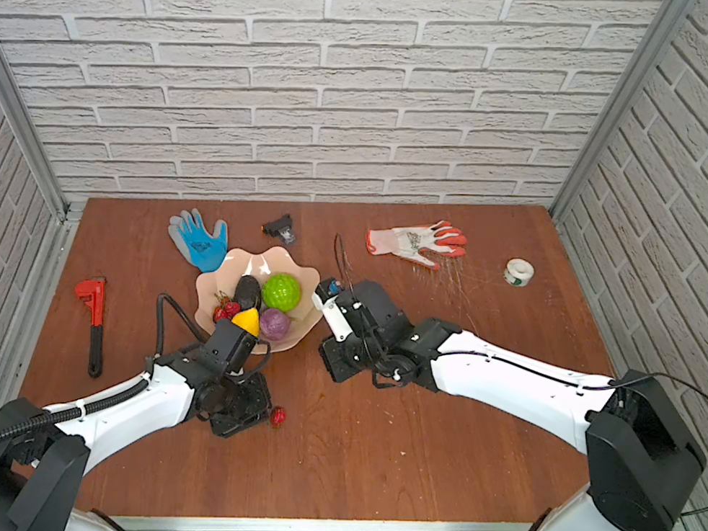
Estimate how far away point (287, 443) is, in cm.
89.1
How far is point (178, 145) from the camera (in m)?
1.151
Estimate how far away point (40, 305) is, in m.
1.082
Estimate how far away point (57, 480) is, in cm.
43.4
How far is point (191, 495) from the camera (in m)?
0.831
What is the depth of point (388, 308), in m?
0.683
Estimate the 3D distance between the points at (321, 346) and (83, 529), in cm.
38.4
